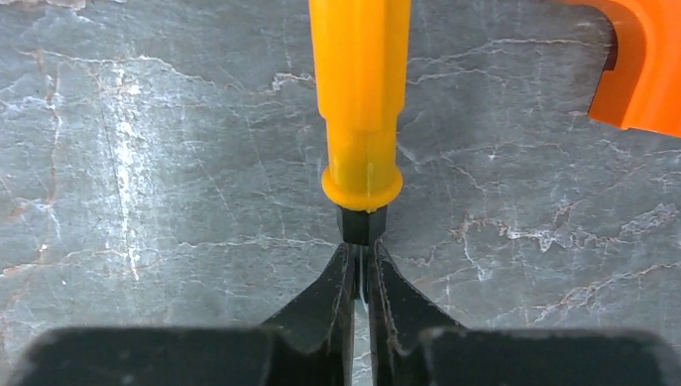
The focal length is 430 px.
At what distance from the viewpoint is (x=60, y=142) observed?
142 mm

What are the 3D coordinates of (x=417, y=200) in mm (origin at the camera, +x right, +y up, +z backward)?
(27, -3, -149)

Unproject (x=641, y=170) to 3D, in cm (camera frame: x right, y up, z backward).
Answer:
(10.7, 0.8, -14.5)

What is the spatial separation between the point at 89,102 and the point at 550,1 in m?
0.145

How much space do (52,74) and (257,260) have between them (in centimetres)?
8.6

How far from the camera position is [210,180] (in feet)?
0.479

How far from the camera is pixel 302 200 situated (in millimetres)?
149

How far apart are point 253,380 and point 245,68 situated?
11.6cm

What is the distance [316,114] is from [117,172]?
0.225 ft

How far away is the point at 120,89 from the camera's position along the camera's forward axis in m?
0.136

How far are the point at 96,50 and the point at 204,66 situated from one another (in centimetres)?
3.1

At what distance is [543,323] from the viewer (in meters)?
0.167

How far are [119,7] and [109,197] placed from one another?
0.060 meters

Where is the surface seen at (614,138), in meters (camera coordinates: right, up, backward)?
(0.094, 0.019, -0.141)

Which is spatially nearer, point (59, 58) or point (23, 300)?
point (59, 58)

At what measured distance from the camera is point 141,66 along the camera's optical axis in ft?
0.439

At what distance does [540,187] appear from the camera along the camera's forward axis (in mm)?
147

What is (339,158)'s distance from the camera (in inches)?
3.96

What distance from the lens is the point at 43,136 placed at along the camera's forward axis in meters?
0.141
